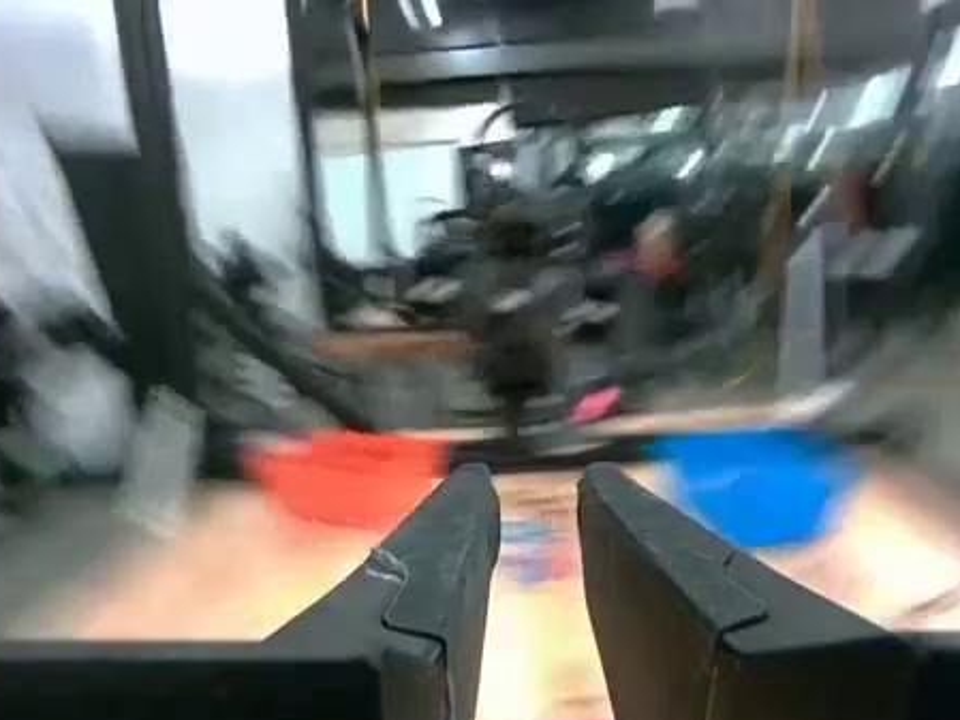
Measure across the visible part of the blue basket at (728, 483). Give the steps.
Real span: about 14.7 cm
Edges: (677, 493), (852, 483)
Apparent span = sqrt((852 - 677)^2 + (493 - 483)^2) = 175 px
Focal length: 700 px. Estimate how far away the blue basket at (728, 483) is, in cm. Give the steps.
Depth = focal length * real span / apparent span = 700 * 14.7 / 175 = 58.8 cm
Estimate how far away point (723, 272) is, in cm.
375.6
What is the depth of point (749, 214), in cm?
370.5
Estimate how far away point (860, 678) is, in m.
0.042
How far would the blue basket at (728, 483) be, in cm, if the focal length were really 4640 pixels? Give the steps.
Depth = focal length * real span / apparent span = 4640 * 14.7 / 175 = 389.8 cm
